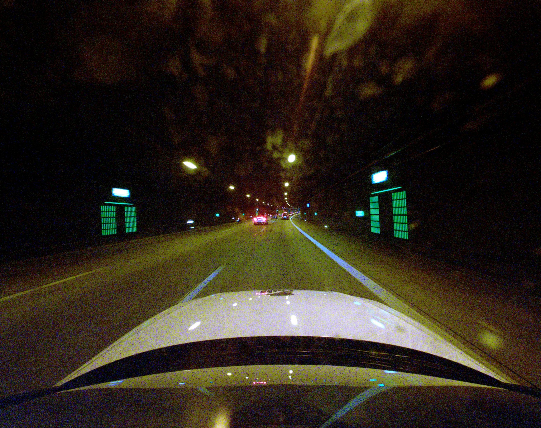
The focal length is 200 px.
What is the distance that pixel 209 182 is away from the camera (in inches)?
833

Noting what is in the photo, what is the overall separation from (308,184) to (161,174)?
16799 millimetres

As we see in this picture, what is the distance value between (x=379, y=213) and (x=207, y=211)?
23.5 metres

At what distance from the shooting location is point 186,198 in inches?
903

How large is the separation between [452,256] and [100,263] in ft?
35.9

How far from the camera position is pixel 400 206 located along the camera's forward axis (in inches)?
368

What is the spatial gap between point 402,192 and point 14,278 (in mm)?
12983

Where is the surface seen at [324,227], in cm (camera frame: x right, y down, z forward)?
(528, 155, 2127)

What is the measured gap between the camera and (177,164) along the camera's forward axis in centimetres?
1358

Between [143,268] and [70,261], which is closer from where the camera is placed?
[143,268]

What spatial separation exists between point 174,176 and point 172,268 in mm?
13341

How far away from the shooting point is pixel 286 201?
187ft

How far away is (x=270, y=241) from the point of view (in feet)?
36.9

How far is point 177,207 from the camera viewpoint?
20840mm

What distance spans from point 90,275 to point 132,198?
11.1m

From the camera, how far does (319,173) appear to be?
19.2 m

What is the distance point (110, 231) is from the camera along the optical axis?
41.0 feet

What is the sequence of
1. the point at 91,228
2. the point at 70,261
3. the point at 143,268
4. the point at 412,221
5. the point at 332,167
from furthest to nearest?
the point at 332,167 > the point at 91,228 > the point at 412,221 > the point at 70,261 > the point at 143,268

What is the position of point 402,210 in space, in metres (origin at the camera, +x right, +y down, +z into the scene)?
(5.80, -0.11, 9.15)

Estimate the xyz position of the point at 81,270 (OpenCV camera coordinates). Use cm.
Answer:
(-536, 159, 562)

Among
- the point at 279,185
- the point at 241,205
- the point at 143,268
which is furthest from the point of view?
the point at 241,205

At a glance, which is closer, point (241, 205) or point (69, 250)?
point (69, 250)

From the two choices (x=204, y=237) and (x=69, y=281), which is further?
(x=204, y=237)
